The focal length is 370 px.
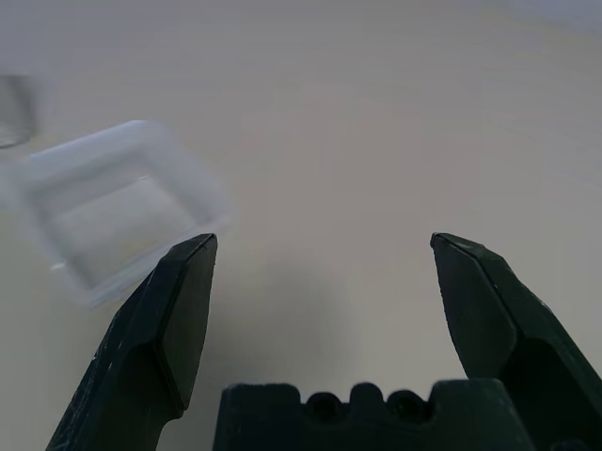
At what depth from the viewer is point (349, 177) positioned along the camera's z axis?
0.321 metres

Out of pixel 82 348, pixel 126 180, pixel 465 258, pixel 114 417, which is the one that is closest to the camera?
pixel 114 417

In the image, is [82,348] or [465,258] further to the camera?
[82,348]

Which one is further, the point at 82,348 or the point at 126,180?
the point at 126,180

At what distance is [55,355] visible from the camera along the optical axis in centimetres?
20.1

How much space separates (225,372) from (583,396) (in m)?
0.172

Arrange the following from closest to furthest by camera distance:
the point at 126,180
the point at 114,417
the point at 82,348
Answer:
the point at 114,417 < the point at 82,348 < the point at 126,180

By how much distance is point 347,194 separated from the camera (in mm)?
307

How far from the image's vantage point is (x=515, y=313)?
0.079 metres

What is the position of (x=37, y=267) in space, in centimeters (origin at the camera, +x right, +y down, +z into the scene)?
(-16.7, 2.7, 23.7)

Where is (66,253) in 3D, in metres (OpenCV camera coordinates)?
(-0.153, 0.018, 0.245)

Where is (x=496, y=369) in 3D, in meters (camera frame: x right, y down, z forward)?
(0.045, 0.033, 0.083)

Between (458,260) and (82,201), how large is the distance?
266 mm

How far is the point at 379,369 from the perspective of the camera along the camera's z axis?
21.2 centimetres

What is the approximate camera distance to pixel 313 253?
0.264 meters

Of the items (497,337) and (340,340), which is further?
(340,340)

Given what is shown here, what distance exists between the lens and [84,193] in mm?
274

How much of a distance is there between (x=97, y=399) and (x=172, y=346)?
20 mm

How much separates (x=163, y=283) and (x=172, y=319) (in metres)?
0.011

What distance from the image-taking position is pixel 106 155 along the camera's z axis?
0.919 ft

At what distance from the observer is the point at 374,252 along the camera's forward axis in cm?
27.0

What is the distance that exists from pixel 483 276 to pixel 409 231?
0.199 m

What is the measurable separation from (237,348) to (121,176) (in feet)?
0.546
